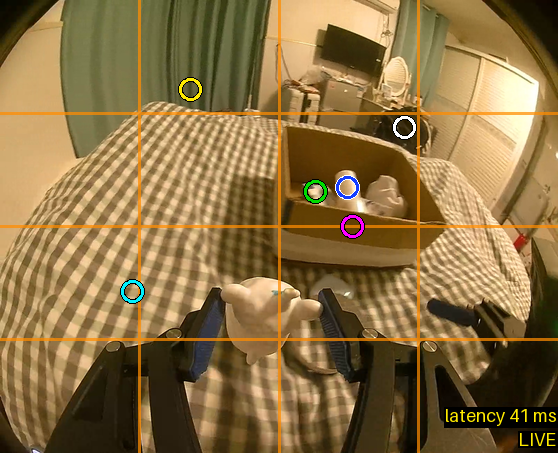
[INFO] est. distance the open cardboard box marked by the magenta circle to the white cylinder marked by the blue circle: 11.7 cm
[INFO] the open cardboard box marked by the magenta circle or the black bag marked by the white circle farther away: the black bag
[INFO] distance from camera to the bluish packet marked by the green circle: 32.8 cm
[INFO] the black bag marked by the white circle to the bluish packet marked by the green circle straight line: 134.9 cm
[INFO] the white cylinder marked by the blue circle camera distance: 30.1 cm
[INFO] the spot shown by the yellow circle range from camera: 167.4 cm
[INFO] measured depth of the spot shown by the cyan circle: 14.9 cm
